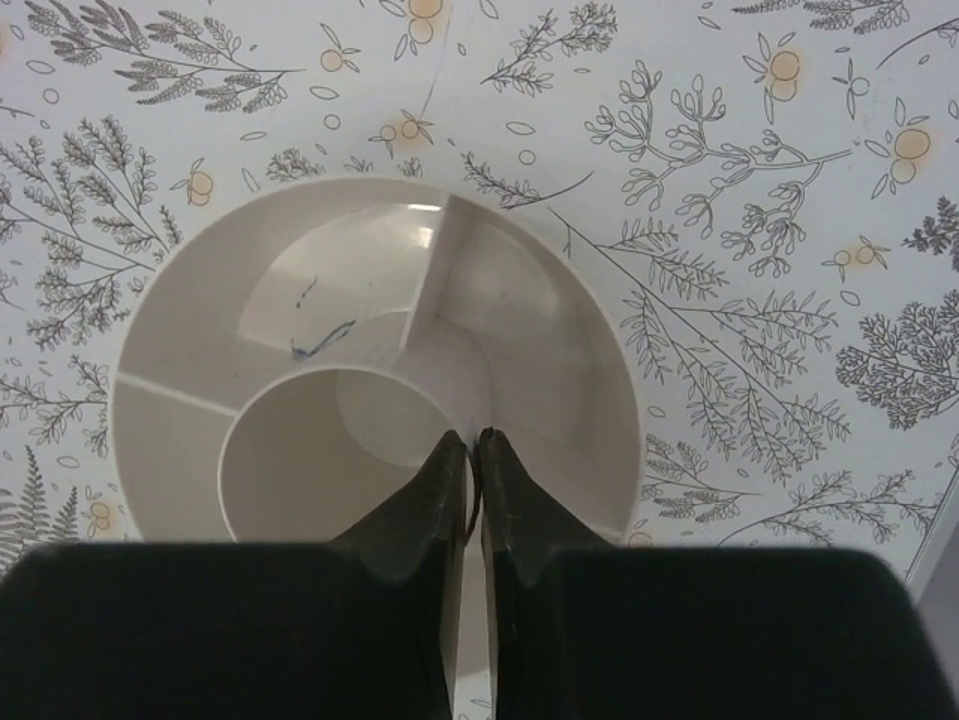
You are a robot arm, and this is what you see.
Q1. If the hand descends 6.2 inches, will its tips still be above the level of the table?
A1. no

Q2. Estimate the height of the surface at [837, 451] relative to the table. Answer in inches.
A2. 0.0

